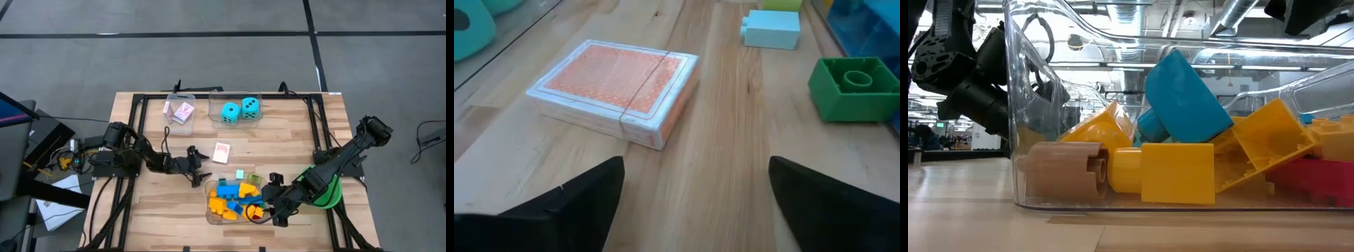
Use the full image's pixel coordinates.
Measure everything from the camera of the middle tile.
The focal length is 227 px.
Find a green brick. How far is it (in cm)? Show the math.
Pixel: (853, 88)
Endpoints: (854, 57), (854, 121)
Span in the image = 121 - 57 = 64 px
Actual span ≈ 3.4 cm
Depth = focal length · actual span / span in the image = 227 · 3.4 / 64 = 12.1 cm
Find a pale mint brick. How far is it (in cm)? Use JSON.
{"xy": [771, 28], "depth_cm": 15.3}
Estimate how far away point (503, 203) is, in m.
0.105
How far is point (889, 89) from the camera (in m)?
0.108
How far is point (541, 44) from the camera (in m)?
0.192
